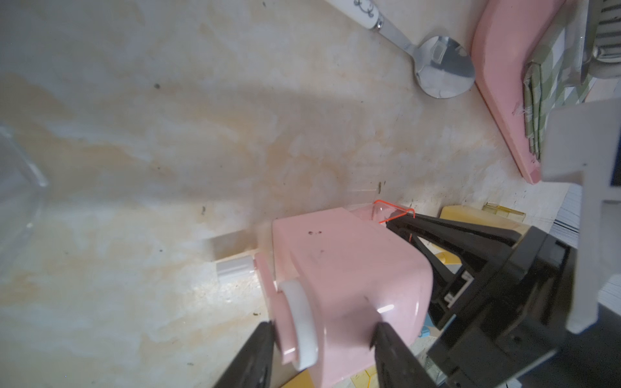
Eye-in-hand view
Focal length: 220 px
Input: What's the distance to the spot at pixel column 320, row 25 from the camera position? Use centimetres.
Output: 11.7
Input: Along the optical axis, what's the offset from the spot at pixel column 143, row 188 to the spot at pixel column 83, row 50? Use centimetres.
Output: -2.2
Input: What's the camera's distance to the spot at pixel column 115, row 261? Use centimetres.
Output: 10.3
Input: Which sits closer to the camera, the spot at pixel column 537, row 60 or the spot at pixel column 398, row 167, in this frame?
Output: spot at pixel column 398, row 167
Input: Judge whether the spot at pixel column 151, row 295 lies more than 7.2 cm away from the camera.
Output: Yes
